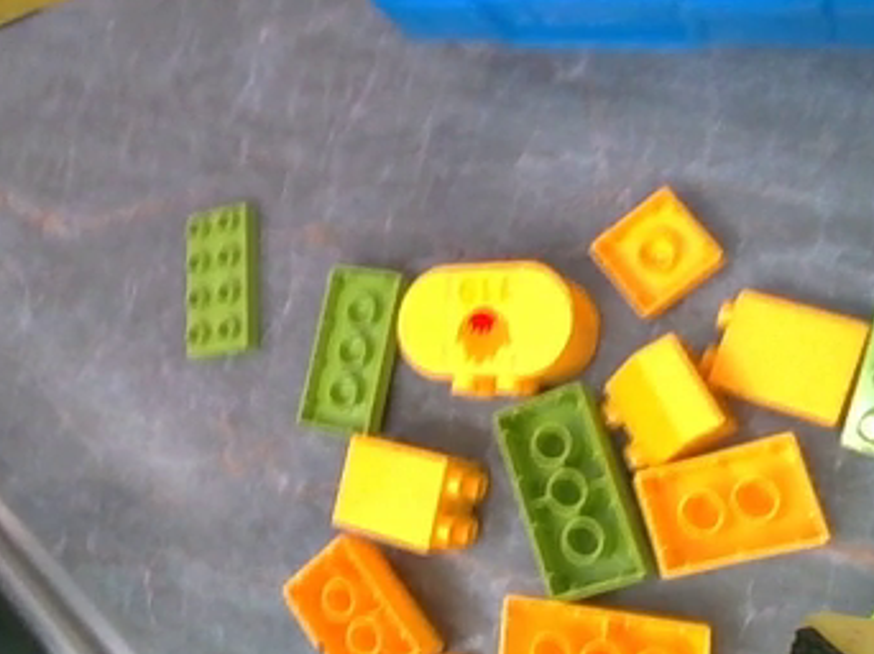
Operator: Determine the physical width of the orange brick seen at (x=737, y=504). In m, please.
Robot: 0.032
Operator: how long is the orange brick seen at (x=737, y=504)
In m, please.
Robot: 0.049
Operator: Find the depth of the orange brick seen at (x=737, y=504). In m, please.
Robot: 0.295
